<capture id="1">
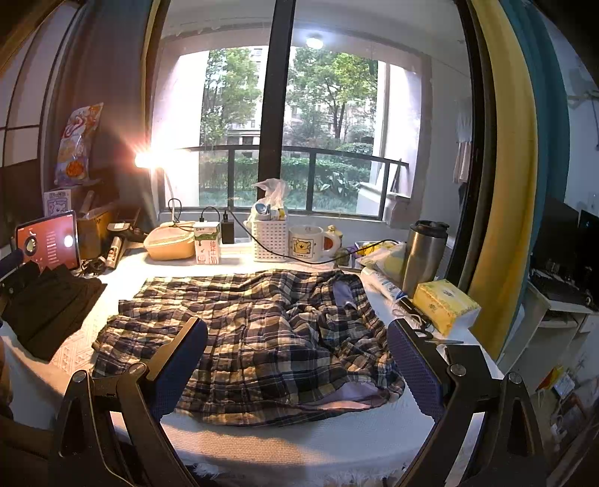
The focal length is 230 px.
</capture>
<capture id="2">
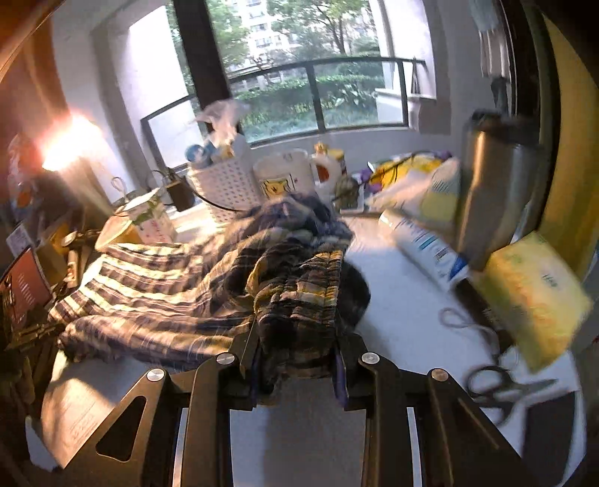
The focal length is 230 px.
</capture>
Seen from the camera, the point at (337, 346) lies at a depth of 3.4 inches.
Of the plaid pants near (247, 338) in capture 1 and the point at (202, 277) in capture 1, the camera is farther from the point at (202, 277) in capture 1.
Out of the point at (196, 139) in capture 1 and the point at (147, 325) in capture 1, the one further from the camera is the point at (196, 139) in capture 1.
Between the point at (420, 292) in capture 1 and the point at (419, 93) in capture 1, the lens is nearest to the point at (420, 292) in capture 1.
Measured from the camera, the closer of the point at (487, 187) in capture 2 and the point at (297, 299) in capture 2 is the point at (297, 299) in capture 2.
